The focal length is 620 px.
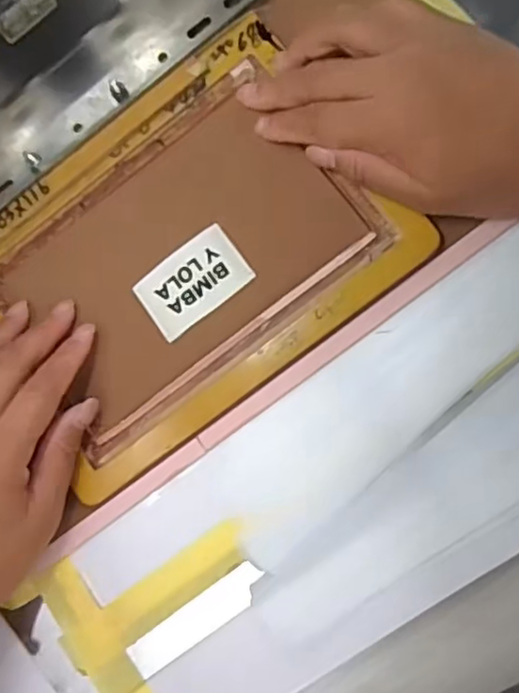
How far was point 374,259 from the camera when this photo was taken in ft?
1.045

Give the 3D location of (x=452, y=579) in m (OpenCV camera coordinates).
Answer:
(0.092, 0.112, 0.290)

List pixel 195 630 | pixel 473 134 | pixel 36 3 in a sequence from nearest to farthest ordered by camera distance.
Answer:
pixel 473 134 < pixel 195 630 < pixel 36 3

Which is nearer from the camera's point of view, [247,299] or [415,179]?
[415,179]

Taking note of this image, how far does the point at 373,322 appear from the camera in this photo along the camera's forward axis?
0.315 metres

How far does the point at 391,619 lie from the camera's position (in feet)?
0.963

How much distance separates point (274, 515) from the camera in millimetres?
309

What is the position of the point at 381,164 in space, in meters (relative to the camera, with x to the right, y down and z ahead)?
(0.058, -0.086, 0.301)

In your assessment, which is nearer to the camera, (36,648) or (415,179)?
(415,179)

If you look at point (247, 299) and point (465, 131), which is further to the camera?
point (247, 299)

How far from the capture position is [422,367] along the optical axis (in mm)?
307

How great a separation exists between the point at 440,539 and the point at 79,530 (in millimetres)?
186

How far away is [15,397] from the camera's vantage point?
11.55 inches

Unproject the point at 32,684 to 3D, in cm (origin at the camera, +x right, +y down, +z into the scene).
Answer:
(-12.3, 18.2, 32.3)

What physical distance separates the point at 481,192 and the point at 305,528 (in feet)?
0.595

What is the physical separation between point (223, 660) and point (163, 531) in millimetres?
71

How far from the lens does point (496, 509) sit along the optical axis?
29.0 cm

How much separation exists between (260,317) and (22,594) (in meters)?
0.196

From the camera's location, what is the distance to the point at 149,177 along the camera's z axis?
0.355m

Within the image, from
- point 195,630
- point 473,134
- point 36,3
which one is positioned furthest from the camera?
point 36,3

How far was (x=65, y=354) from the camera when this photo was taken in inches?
12.38

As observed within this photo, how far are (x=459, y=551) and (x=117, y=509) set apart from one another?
0.570 ft

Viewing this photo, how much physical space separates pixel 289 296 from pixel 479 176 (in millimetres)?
105
